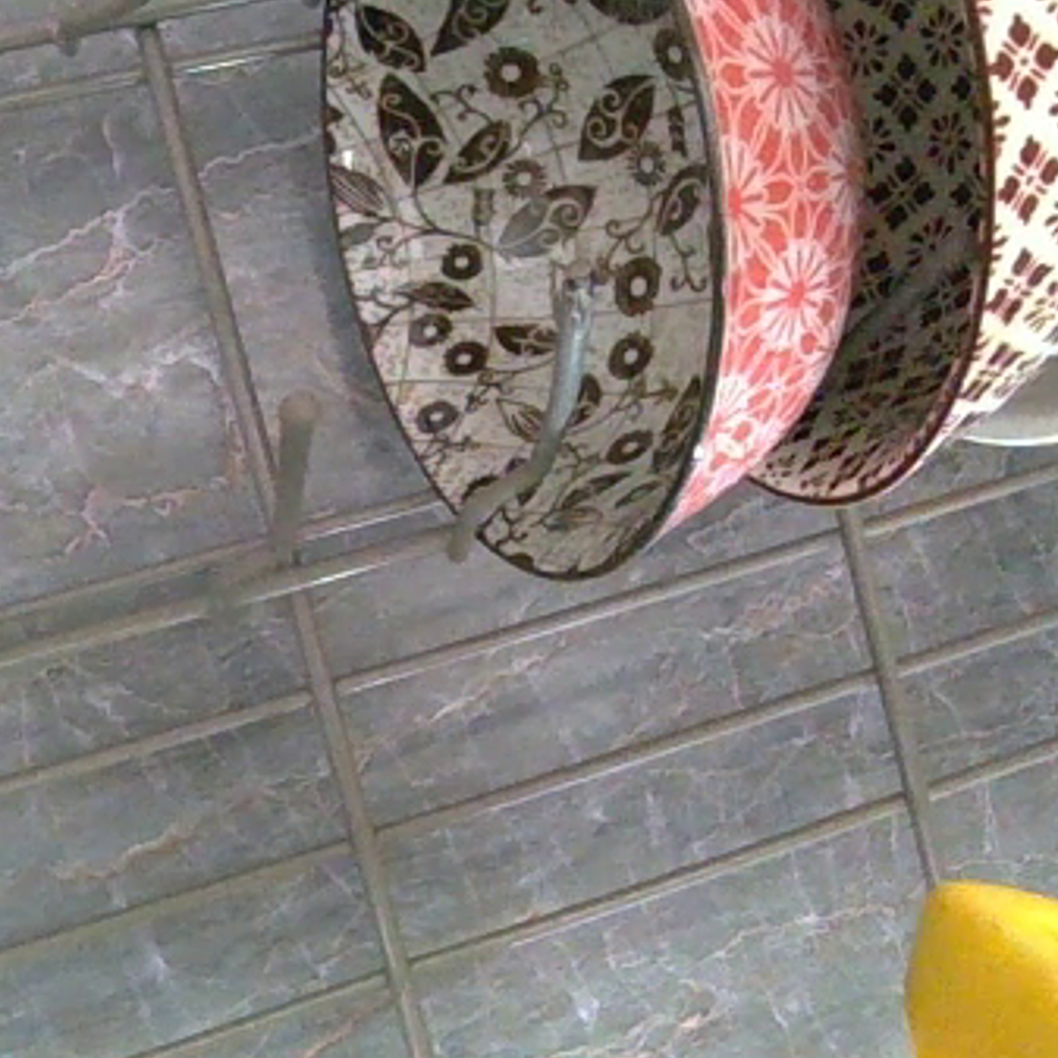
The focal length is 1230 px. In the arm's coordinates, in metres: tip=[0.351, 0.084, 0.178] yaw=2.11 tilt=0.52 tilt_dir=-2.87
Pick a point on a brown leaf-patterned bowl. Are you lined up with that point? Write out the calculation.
Brown leaf-patterned bowl: at (591, 83)
Where the gripper would land: (318, 704)
Gap right in the image ≈ 0.048 m
Gap up in the image ≈ 0.113 m
Image right, in the arm's axes = (cos(yaw), sin(yaw)) = (cos(2.11), sin(2.11)) = (-0.513, 0.858)
Image up, in the arm's axes = (-sin(yaw), cos(yaw)) = (-0.858, -0.513)
Move = gap right * image right + gap up * image up = 0.048 * (-0.513, 0.858) + 0.113 * (-0.858, -0.513) = (-0.122, -0.017) m
Target = tip + move = (0.351, 0.084) + (-0.122, -0.017) = (0.229, 0.067) m
Length of the move = sqrt((-0.122)^2 + (-0.017)^2) = 0.123 m
Lined up (within 0.02 m)? 0.123 >= 0.02, so no
